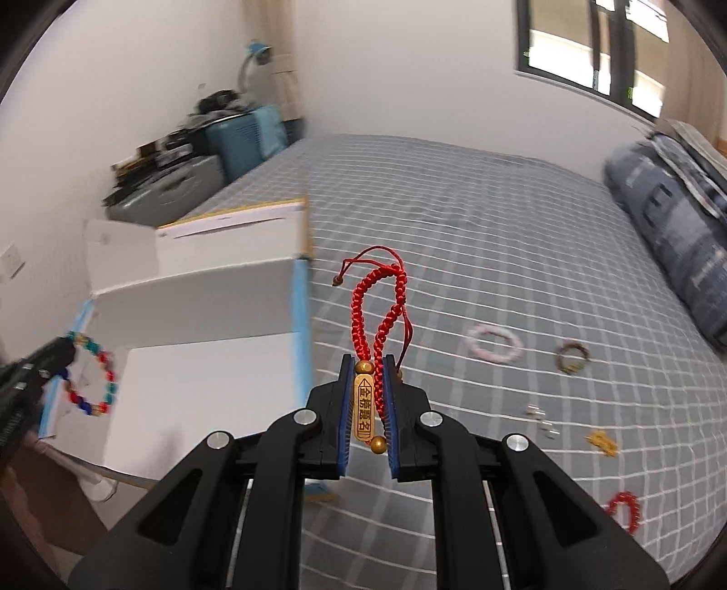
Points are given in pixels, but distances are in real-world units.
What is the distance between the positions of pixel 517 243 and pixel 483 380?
1.308 feet

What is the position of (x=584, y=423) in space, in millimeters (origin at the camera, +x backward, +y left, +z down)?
(-245, -264, 159)

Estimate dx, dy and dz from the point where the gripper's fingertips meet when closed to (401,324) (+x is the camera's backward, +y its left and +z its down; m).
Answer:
(-0.254, -0.040, 0.003)

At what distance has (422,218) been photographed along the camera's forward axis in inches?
25.60

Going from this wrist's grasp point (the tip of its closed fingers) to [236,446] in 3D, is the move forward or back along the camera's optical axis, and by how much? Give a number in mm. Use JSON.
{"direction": "back", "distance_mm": 67}

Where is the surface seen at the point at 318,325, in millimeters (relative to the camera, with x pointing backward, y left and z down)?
(-382, 73, 41)

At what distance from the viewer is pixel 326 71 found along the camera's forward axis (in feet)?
3.151

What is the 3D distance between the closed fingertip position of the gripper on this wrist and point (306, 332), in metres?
0.114

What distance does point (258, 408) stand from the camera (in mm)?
286

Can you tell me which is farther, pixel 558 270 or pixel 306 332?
pixel 558 270

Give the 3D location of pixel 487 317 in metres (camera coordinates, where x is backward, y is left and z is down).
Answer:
(-0.393, -0.174, 0.033)

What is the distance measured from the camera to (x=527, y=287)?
449 mm

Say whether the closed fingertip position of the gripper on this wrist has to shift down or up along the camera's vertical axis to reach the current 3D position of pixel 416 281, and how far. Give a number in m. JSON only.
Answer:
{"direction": "up", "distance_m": 0.060}

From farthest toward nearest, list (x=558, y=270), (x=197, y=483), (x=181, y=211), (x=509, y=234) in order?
(x=181, y=211) > (x=509, y=234) > (x=558, y=270) > (x=197, y=483)

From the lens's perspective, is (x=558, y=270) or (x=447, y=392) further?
(x=558, y=270)

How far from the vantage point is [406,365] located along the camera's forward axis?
1.089ft

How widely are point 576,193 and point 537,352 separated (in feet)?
2.668

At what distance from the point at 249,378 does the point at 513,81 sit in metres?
1.269

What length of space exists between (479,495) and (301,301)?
0.750ft

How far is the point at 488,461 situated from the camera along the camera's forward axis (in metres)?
0.061

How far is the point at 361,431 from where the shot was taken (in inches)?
4.09

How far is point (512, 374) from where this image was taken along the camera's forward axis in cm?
31.3

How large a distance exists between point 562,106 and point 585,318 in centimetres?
95.8

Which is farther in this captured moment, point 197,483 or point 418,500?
point 418,500

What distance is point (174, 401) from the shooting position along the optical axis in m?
0.278

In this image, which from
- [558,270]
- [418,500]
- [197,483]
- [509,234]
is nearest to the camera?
[197,483]

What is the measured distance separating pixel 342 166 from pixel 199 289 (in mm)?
784
